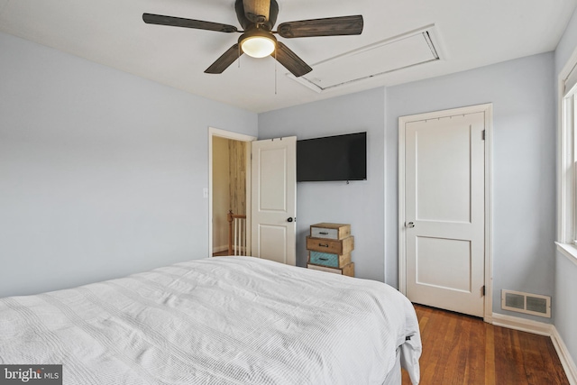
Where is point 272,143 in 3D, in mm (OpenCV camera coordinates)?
(-226, -698, 4008)

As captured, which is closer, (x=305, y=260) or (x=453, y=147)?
(x=453, y=147)

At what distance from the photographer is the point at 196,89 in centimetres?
330

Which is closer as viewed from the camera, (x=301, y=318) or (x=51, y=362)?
(x=51, y=362)

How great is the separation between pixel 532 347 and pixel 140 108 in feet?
13.7

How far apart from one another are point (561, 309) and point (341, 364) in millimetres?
2323

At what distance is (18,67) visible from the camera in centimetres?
216

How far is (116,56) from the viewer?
248 centimetres

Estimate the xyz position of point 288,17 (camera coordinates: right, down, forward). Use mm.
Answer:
(3, -1219, 1950)

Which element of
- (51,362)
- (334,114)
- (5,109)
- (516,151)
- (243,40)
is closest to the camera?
(51,362)

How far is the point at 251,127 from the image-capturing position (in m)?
4.26

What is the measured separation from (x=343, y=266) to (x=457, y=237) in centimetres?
123

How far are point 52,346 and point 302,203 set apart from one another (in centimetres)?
309

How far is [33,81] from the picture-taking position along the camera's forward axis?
2.23m

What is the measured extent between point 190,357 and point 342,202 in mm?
2816

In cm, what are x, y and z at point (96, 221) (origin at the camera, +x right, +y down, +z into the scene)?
(-177, 27, 257)

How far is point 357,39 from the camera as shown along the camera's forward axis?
2230 millimetres

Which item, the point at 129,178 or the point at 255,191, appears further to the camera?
the point at 255,191

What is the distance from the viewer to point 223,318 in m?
1.28

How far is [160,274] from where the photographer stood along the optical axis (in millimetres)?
1963

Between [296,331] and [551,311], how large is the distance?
2.66 metres

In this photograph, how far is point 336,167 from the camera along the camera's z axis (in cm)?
352

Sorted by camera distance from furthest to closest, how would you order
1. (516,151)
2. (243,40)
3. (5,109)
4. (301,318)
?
1. (516,151)
2. (5,109)
3. (243,40)
4. (301,318)
